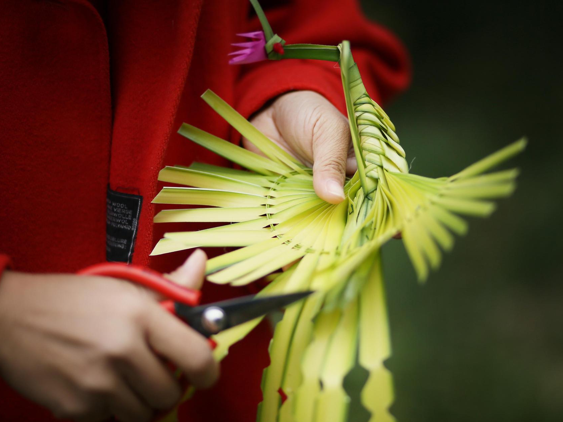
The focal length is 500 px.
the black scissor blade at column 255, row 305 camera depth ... 0.342 m
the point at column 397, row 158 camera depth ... 0.421 m
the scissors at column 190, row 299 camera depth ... 0.330 m
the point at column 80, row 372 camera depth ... 0.298 m
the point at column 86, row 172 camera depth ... 0.488 m
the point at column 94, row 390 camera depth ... 0.298 m
